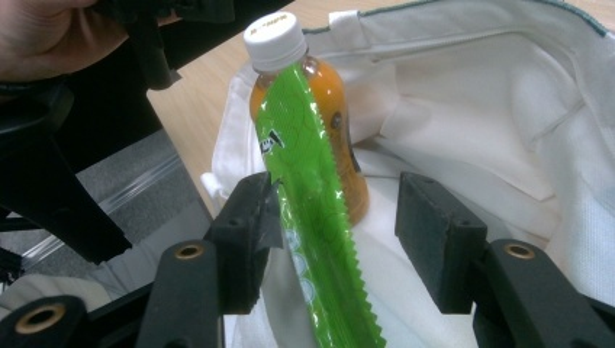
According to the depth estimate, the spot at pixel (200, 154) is 380 millimeters from the camera.
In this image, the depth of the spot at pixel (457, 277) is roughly 70 millimeters.
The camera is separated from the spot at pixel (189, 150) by 392 millimeters.
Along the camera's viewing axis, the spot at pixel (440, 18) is 183 millimeters out.
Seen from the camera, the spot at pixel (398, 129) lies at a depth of 295 millimeters.
